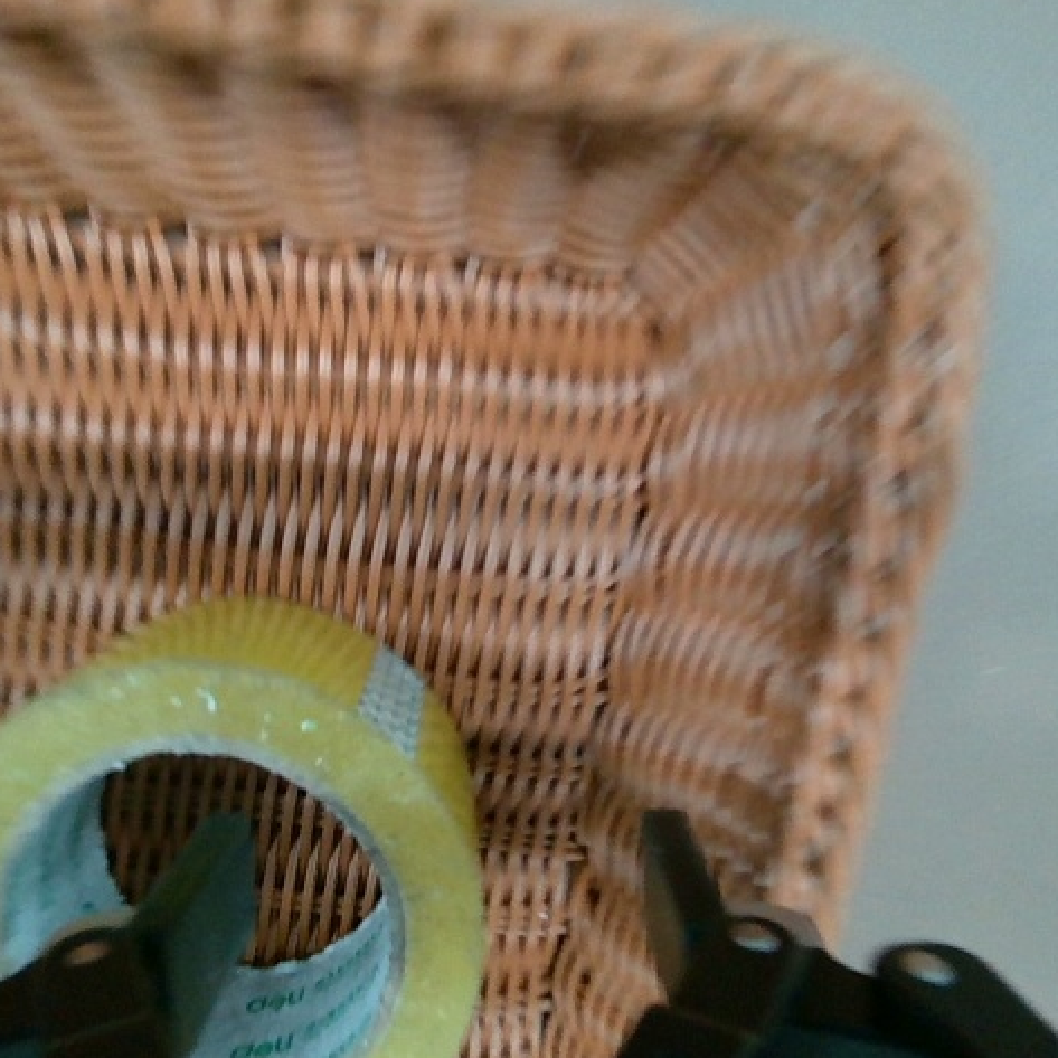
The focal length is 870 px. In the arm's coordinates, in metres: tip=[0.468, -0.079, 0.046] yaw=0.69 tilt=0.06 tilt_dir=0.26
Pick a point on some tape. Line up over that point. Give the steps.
Tape: at (269, 683)
Spot straight below the gripper: (445, 844)
Offset right in the image ≈ -0.029 m
Offset up in the image ≈ 0.036 m
Image right, in the arm's axes = (cos(yaw), sin(yaw)) = (cos(0.69), sin(0.69)) = (0.771, 0.637)
Image up, in the arm's axes = (-sin(yaw), cos(yaw)) = (-0.637, 0.771)
Move = offset right * image right + offset up * image up = -0.029 * (0.771, 0.637) + 0.036 * (-0.637, 0.771) = (-0.045, 0.009) m
New position = tip + move = (0.468, -0.079) + (-0.045, 0.009) = (0.423, -0.070) m
Distance to move = sqrt((-0.045)^2 + 0.009^2) = 0.046 m
Lined up to begin with (within 0.02 m)? 0.046 >= 0.02, so no
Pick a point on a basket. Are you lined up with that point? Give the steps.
Basket: at (508, 336)
Spot straight below the gripper: (445, 844)
Offset right in the image ≈ 0.017 m
Offset up in the image ≈ 0.098 m
Image right, in the arm's axes = (cos(yaw), sin(yaw)) = (cos(0.69), sin(0.69)) = (0.771, 0.637)
Image up, in the arm's axes = (-sin(yaw), cos(yaw)) = (-0.637, 0.771)
Move = offset right * image right + offset up * image up = 0.017 * (0.771, 0.637) + 0.098 * (-0.637, 0.771) = (-0.049, 0.086) m
New position = tip + move = (0.468, -0.079) + (-0.049, 0.086) = (0.419, 0.007) m
Distance to move = sqrt((-0.049)^2 + 0.086^2) = 0.099 m
Lined up (within 0.02 m)? 0.099 >= 0.02, so no
